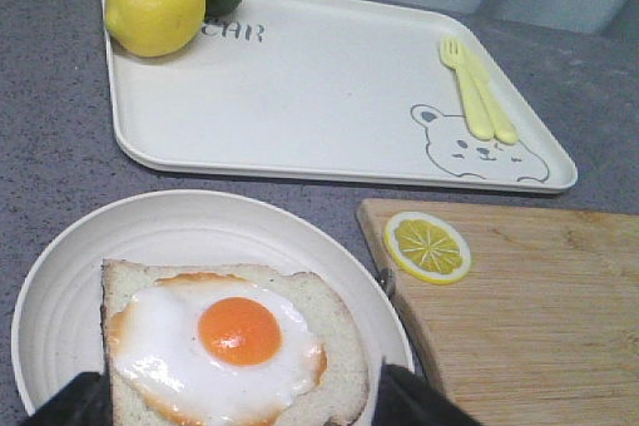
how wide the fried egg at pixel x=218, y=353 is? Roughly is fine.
about 9 centimetres
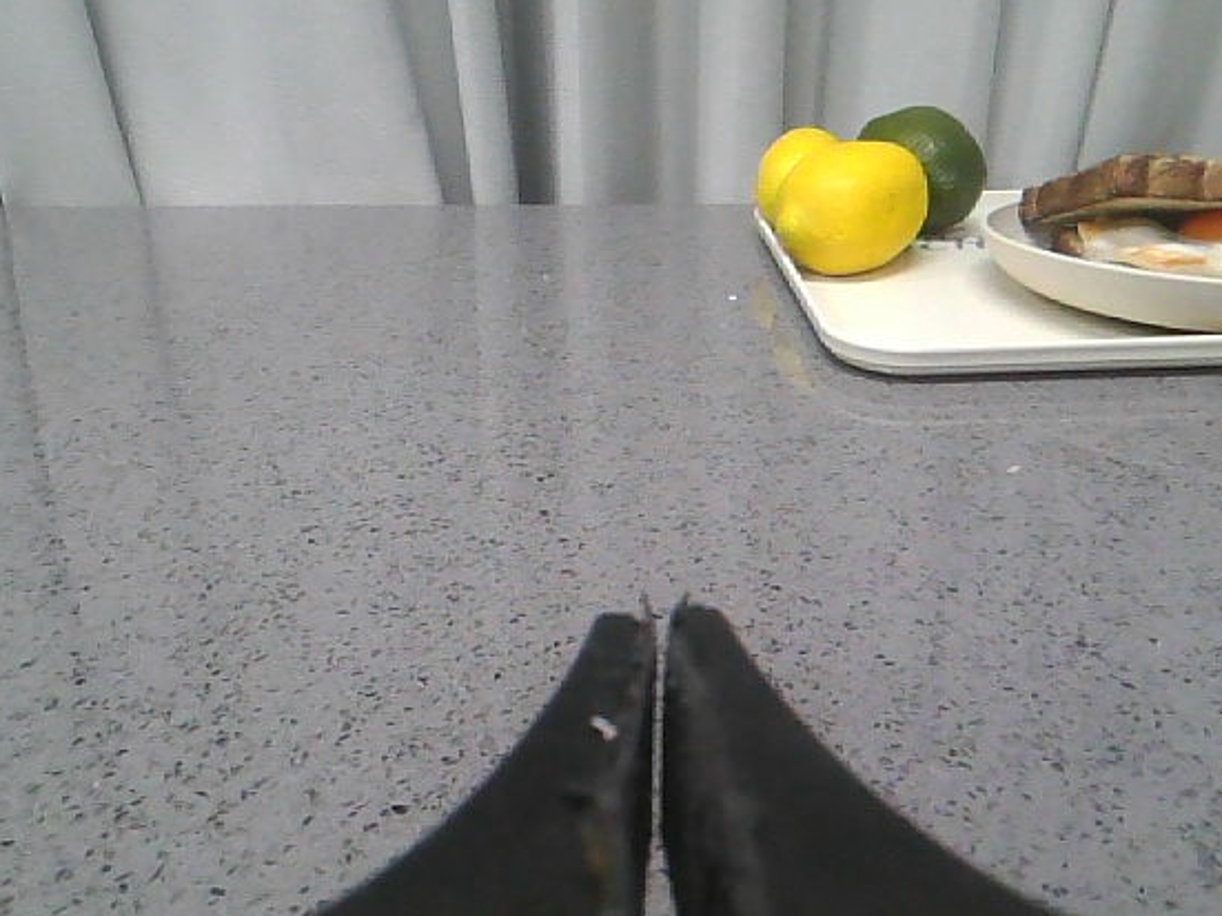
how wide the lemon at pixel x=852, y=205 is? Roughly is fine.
about 7 centimetres
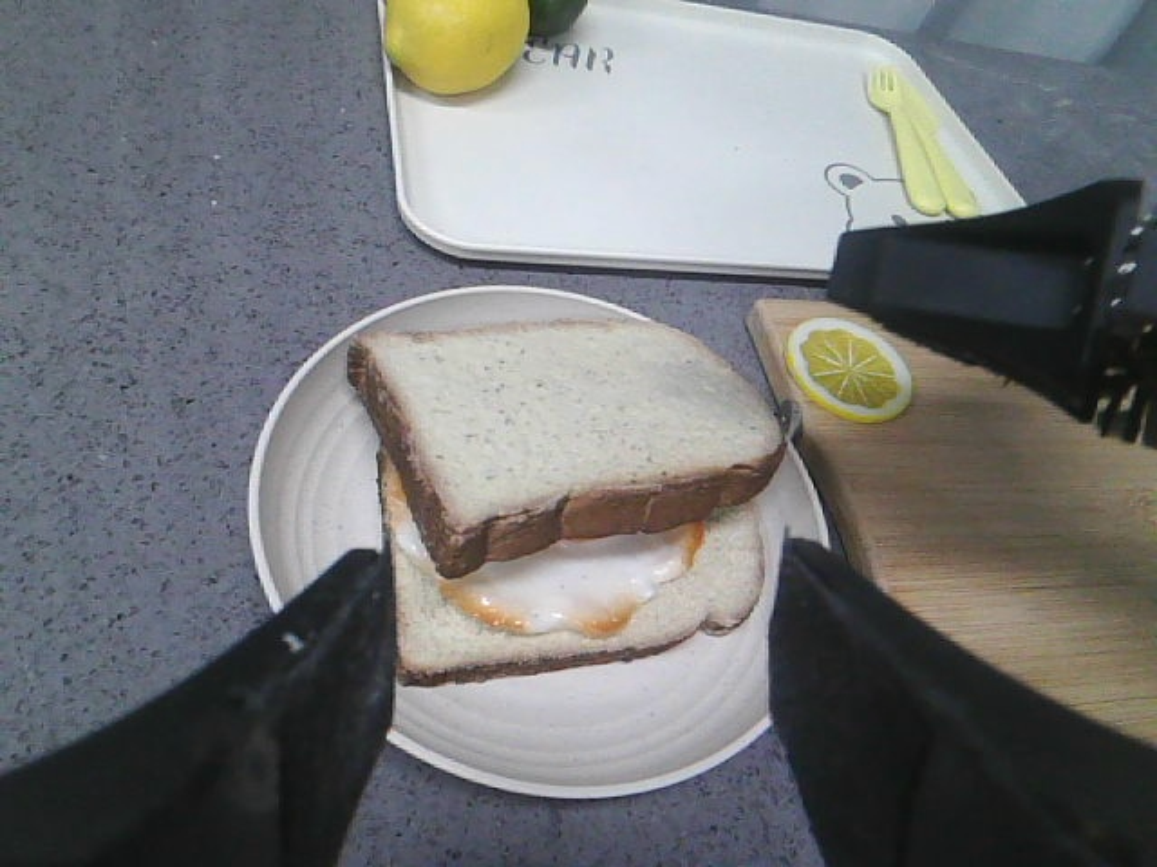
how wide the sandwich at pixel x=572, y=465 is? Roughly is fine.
about 14 centimetres
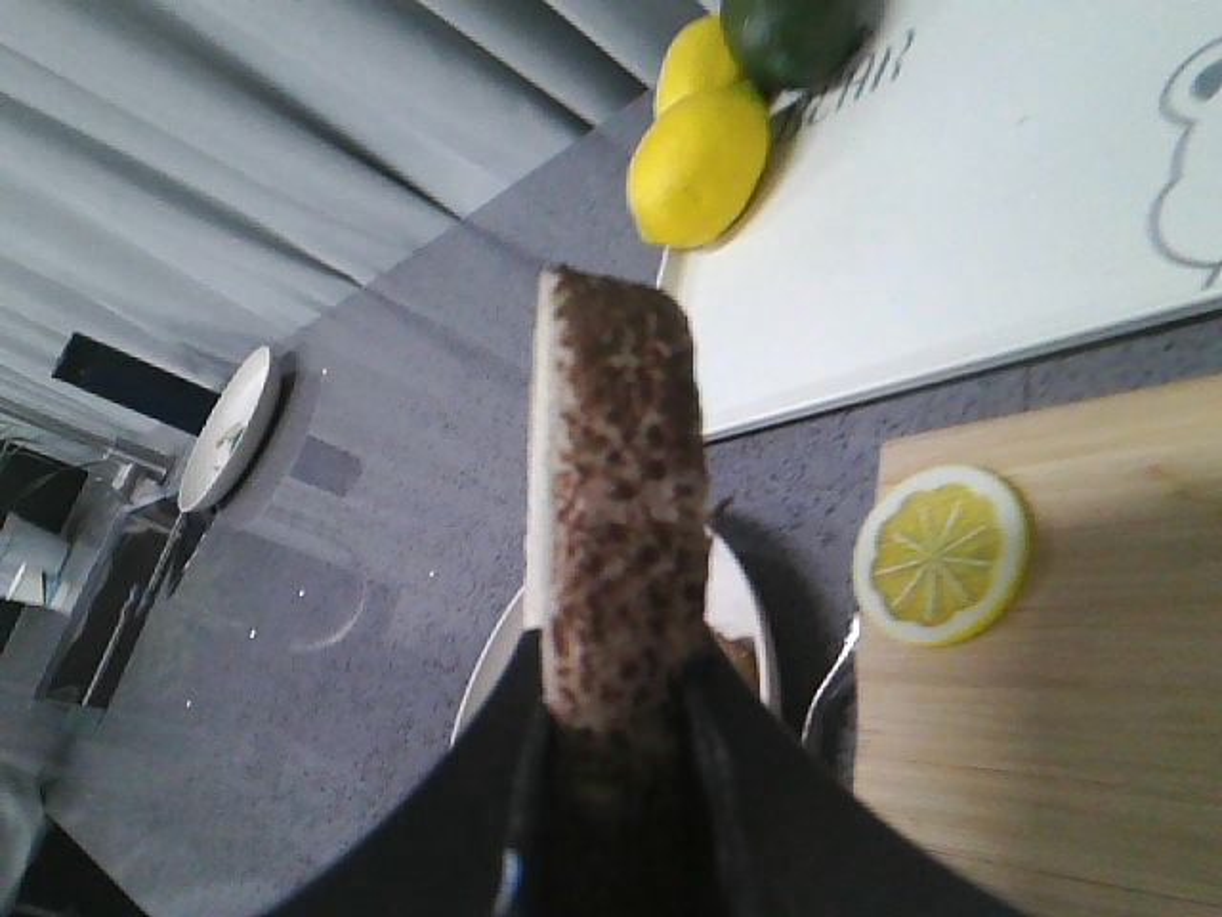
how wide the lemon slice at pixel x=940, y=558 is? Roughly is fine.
about 5 centimetres
